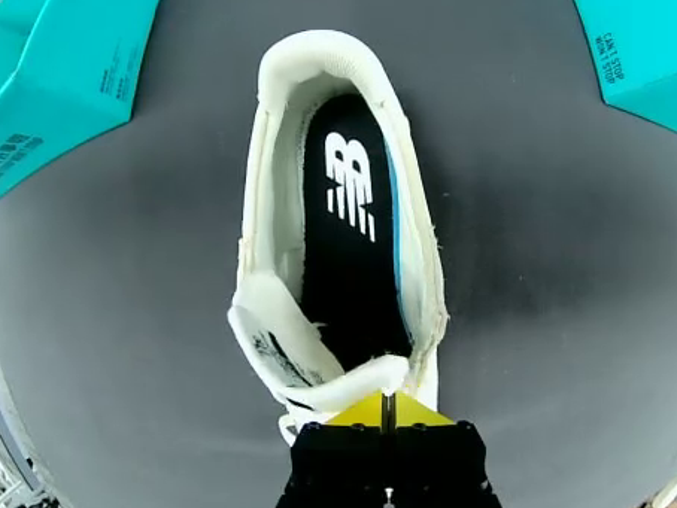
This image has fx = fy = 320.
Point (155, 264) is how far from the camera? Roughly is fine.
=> around 23 cm
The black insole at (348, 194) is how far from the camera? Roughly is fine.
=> around 17 cm
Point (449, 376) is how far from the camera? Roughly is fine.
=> around 22 cm
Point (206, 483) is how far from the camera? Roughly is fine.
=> around 25 cm
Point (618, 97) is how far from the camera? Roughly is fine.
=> around 17 cm
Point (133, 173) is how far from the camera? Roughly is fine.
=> around 22 cm
